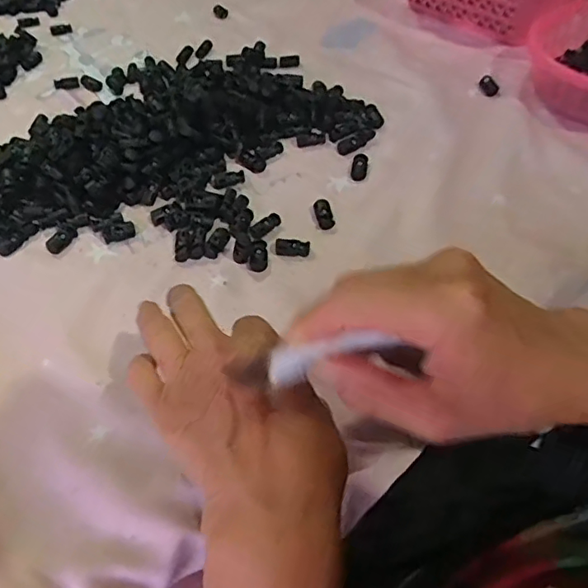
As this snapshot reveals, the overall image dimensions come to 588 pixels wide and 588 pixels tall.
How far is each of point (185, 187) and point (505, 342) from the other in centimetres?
32.4

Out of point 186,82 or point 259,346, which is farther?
point 186,82

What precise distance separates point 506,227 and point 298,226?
0.167 metres

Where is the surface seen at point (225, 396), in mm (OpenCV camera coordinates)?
(-33, 48, 248)

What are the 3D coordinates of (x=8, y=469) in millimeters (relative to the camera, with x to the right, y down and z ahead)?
(-174, 108, 310)

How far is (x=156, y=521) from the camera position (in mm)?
292

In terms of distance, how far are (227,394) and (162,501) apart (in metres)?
0.099

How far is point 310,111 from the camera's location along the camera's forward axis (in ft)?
1.726

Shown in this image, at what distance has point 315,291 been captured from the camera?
405 millimetres

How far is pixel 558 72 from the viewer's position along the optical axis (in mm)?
502

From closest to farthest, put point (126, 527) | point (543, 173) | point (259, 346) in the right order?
point (259, 346), point (126, 527), point (543, 173)

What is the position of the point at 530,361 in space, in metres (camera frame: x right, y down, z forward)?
(0.094, 0.028, 0.227)

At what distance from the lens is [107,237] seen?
0.438 m

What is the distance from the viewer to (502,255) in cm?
43.8

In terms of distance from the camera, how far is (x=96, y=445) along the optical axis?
0.323 meters

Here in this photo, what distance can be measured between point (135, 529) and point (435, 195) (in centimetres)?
35.3

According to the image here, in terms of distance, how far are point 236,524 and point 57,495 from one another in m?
0.147

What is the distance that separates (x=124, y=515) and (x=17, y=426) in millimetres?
97

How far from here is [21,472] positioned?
311 mm

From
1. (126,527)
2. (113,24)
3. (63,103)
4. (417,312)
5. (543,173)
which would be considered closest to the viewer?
(417,312)

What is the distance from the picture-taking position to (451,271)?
0.744 feet

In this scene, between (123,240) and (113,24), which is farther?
(113,24)
